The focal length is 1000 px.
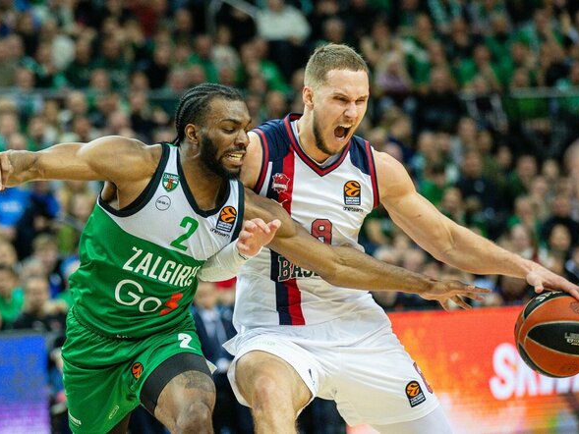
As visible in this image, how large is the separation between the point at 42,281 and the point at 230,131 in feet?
14.6

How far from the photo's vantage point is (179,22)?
46.6 feet

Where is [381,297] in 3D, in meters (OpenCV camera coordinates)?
(0.94, 0.81, 10.15)

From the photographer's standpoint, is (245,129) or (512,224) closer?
(245,129)

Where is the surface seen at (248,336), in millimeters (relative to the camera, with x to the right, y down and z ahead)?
(-242, 699, 5859)

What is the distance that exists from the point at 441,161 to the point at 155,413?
28.9ft

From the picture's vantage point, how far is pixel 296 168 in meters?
5.94

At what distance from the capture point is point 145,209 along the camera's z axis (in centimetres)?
541

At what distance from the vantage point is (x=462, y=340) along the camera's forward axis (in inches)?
377

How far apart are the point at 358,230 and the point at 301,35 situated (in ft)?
31.3

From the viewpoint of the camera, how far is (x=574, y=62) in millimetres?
16444

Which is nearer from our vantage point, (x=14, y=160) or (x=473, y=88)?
(x=14, y=160)

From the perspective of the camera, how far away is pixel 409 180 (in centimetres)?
614

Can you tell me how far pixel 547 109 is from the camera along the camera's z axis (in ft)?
50.6

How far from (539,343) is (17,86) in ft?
26.9

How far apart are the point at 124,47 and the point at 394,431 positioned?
862 cm

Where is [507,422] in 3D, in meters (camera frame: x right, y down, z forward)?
(2.10, 1.98, 9.64)

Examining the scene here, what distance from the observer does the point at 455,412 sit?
9.44m

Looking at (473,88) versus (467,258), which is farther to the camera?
(473,88)

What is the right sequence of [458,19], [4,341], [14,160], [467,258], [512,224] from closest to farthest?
[14,160]
[467,258]
[4,341]
[512,224]
[458,19]

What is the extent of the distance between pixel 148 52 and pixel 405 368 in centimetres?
869

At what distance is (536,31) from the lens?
1696cm

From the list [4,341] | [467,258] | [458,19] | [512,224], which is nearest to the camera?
[467,258]
